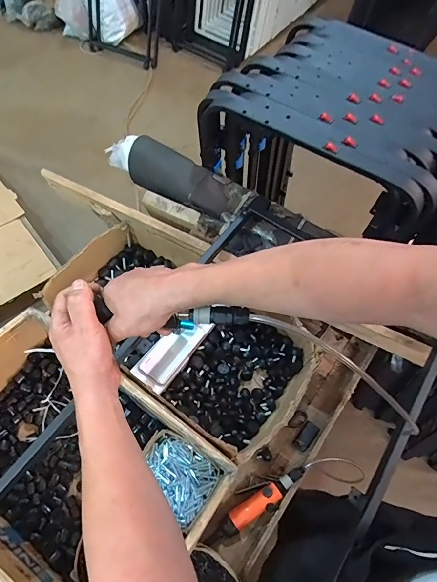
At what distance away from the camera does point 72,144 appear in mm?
2337

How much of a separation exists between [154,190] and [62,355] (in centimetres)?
66.6

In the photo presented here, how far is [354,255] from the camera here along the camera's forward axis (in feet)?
1.135

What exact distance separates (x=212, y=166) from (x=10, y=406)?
0.746 metres

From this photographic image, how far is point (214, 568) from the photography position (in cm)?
62.9

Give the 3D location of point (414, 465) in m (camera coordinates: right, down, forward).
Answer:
(0.768, 0.691, 1.401)

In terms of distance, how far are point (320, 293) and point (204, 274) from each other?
117 millimetres

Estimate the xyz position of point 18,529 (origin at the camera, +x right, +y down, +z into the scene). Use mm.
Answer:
(-387, 461, 625)

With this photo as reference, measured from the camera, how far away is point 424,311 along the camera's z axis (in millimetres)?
329

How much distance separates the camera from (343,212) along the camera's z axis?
4.647 feet

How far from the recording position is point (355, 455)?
1.339 meters

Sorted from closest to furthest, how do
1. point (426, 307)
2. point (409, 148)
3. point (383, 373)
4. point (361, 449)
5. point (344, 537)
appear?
point (426, 307), point (344, 537), point (409, 148), point (383, 373), point (361, 449)

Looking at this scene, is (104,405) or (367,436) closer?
(104,405)

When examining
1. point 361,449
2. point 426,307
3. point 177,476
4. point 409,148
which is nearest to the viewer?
point 426,307

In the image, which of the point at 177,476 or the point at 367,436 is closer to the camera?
the point at 177,476

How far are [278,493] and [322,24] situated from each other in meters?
1.159

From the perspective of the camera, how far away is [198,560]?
0.637 metres

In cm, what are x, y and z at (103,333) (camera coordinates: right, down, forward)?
(-13.8, 5.2, 41.6)

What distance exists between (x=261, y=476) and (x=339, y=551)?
261 millimetres

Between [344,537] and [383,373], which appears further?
[383,373]

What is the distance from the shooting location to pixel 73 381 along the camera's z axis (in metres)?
0.395

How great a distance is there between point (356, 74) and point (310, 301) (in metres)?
0.762

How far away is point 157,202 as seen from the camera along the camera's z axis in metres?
0.962
